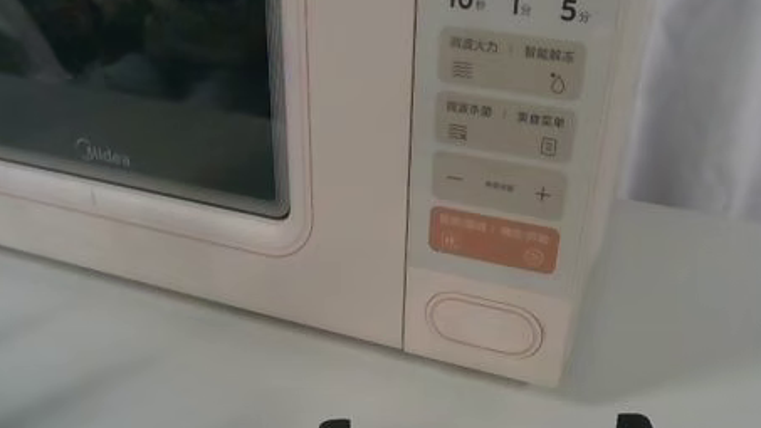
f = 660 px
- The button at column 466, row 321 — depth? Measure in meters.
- 0.32 m
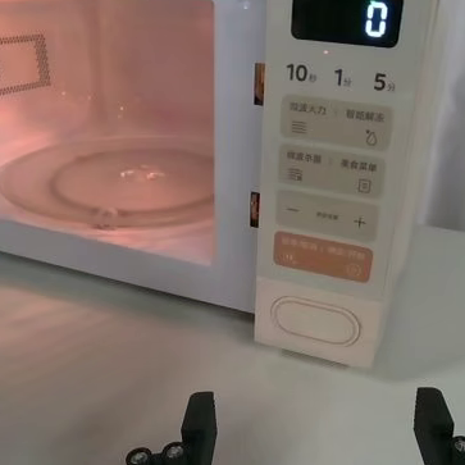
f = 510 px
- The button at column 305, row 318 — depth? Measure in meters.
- 0.32 m
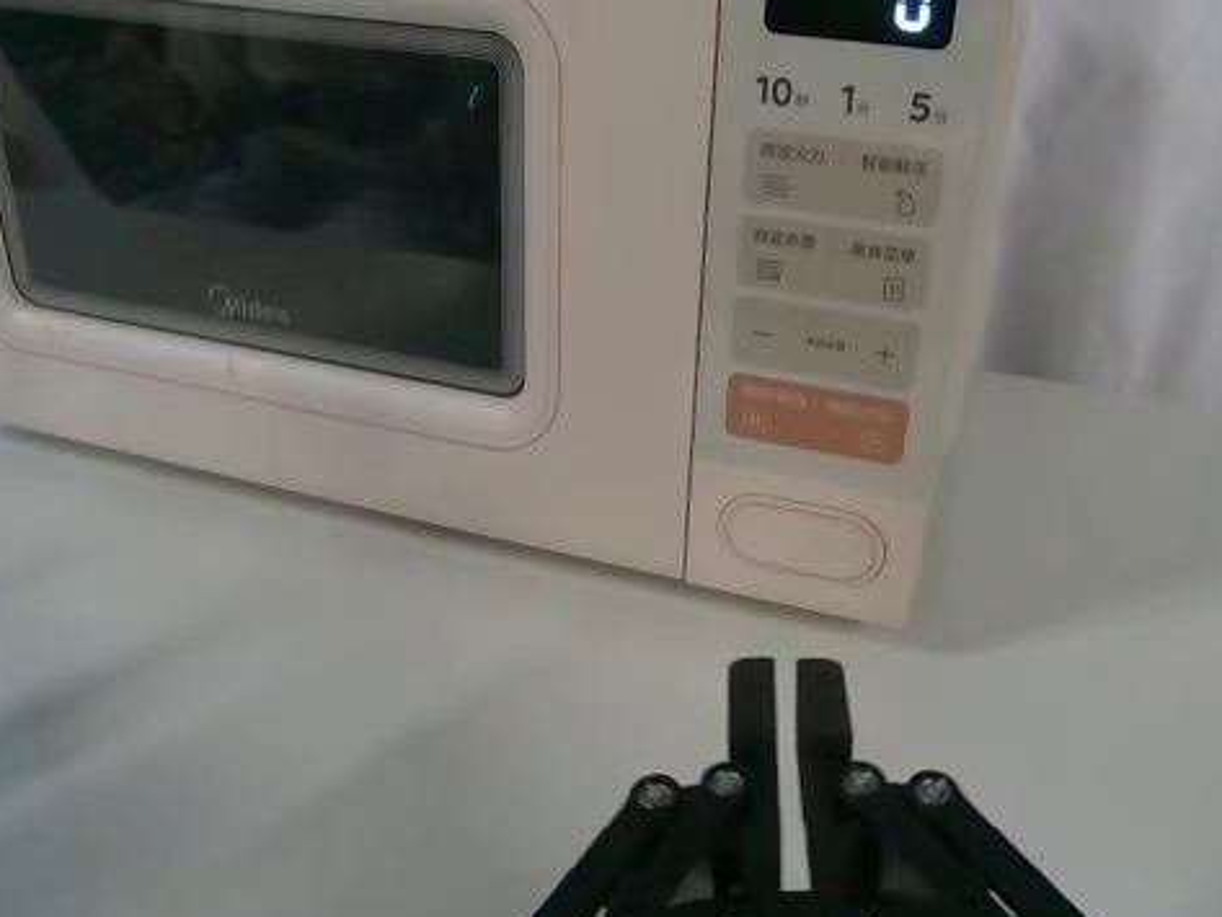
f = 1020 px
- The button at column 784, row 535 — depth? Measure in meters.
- 0.35 m
